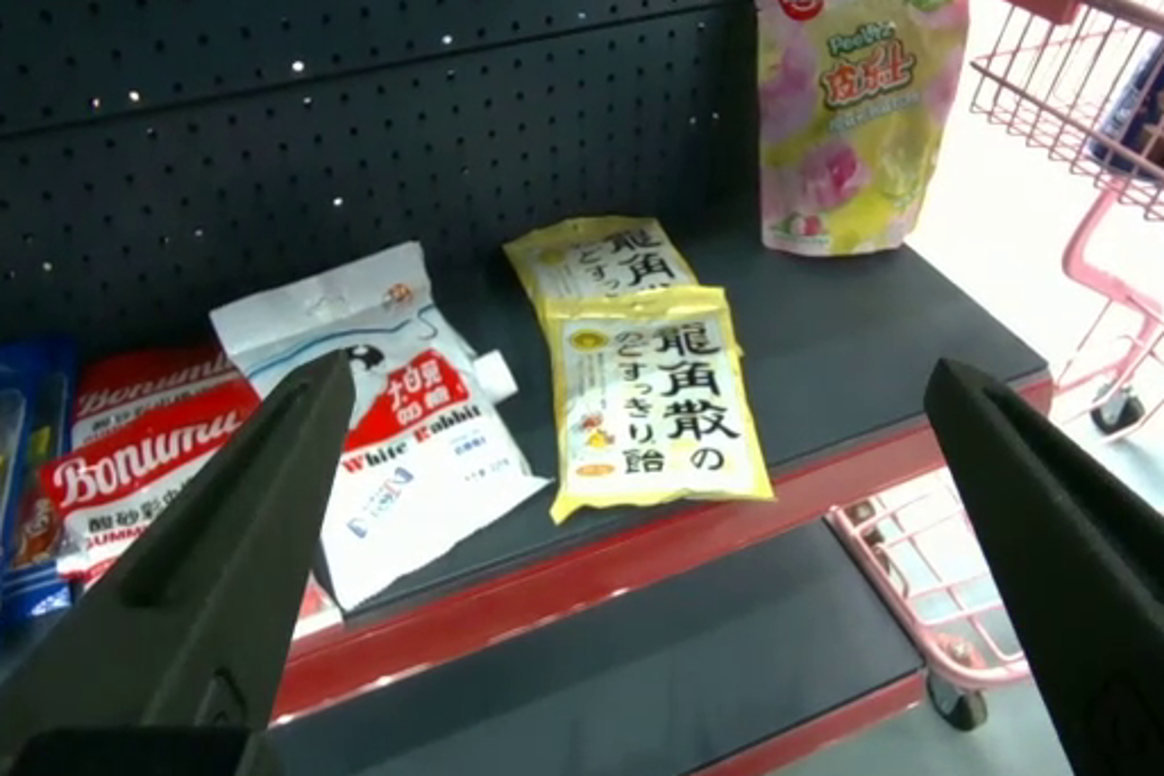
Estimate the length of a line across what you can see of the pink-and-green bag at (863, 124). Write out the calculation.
True span ≈ 14.5 cm
Edges: (761, 124), (942, 124)
Span in pixels = 942 - 761 = 181 px
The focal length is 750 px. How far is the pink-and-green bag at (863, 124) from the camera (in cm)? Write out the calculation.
Depth = focal length * true span / span in pixels = 750 * 14.5 / 181 = 60.1 cm
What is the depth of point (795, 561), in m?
0.859
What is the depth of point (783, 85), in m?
0.551
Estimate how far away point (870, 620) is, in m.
0.819
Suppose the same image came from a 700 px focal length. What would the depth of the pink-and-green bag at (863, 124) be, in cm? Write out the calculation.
Depth = focal length * true span / span in pixels = 700 * 14.5 / 181 = 56.1 cm
